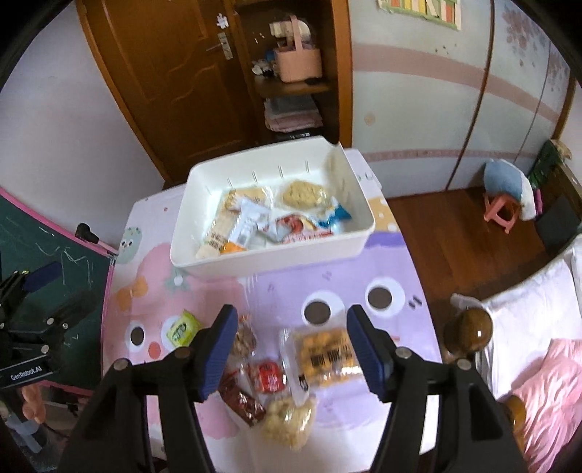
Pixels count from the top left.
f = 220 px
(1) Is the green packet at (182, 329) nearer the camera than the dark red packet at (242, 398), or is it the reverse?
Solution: the dark red packet
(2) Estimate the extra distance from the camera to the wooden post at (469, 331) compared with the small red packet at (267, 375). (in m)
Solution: 0.084 m
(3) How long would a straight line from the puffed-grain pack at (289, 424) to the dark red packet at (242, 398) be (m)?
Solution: 0.077 m
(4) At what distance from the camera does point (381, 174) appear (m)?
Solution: 1.060 m
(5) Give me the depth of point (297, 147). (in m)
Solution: 0.424 m
